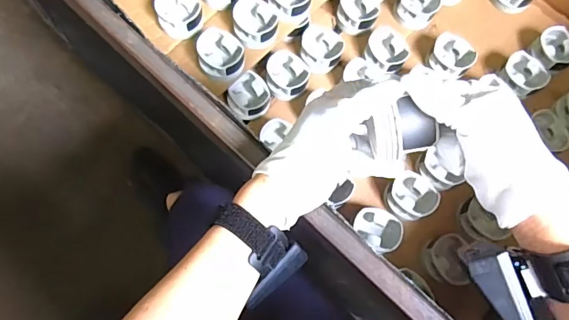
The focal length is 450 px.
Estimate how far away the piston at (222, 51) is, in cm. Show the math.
Edge pixels: (220, 28), (220, 80)
True size: about 8.7 cm
Apparent size = 80 - 28 = 52 px
Distance = focal length * true size / apparent size = 450 * 8.7 / 52 = 75.3 cm
